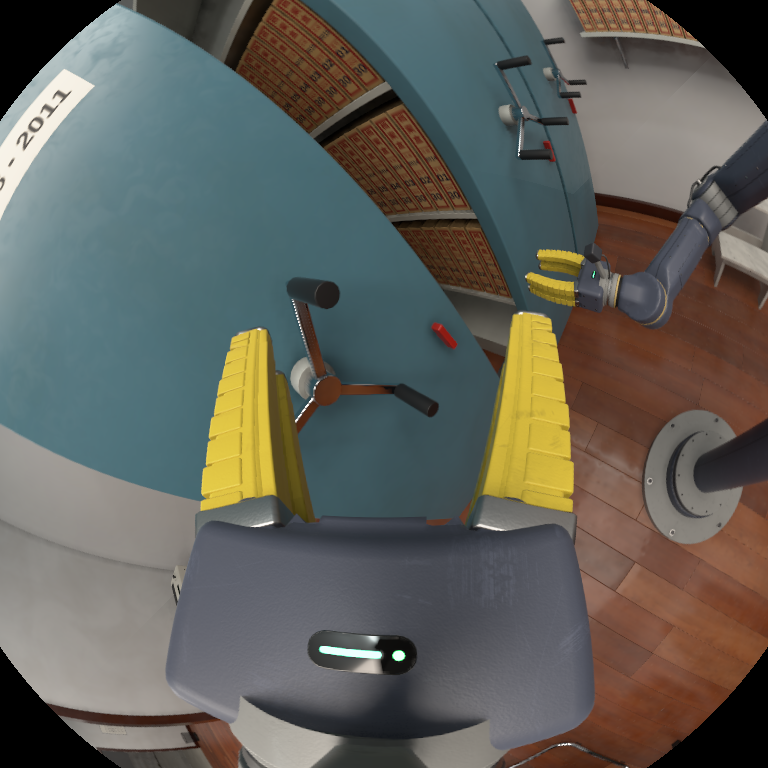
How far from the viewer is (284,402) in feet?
0.443

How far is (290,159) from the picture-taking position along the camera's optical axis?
0.850 ft

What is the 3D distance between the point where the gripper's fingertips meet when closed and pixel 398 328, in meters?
0.350

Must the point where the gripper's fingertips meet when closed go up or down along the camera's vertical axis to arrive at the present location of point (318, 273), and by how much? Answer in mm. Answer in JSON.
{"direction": "up", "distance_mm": 132}

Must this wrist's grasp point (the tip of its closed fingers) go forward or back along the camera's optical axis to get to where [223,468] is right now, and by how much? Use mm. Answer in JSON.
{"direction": "back", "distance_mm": 77}

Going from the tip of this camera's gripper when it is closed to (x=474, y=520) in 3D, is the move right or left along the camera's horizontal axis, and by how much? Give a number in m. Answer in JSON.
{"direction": "right", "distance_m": 0.016}

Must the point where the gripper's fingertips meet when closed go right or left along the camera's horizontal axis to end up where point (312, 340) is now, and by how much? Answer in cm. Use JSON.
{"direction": "left", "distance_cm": 8.9}

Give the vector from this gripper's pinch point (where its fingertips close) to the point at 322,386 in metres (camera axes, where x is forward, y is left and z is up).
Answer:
(0.210, 0.082, -0.021)

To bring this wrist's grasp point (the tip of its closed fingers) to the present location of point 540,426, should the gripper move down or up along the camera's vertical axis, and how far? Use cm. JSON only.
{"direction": "down", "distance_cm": 3.0}

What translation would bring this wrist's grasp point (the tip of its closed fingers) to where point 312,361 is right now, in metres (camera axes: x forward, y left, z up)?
(0.194, 0.092, 0.010)

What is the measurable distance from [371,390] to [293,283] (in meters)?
0.206

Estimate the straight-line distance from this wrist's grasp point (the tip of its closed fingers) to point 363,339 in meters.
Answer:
0.308

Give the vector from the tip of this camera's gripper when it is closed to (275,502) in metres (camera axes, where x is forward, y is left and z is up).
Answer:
(-0.086, 0.029, -0.047)

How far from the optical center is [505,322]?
4.054 feet

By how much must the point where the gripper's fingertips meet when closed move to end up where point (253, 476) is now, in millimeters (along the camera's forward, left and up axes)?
(-78, 39, -43)

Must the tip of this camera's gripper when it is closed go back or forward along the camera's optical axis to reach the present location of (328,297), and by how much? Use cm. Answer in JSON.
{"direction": "forward", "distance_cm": 9.3}

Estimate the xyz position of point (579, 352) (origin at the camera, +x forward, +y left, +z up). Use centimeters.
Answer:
(110.4, -92.9, 15.0)

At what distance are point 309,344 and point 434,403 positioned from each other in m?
0.197

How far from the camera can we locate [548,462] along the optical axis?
61 mm
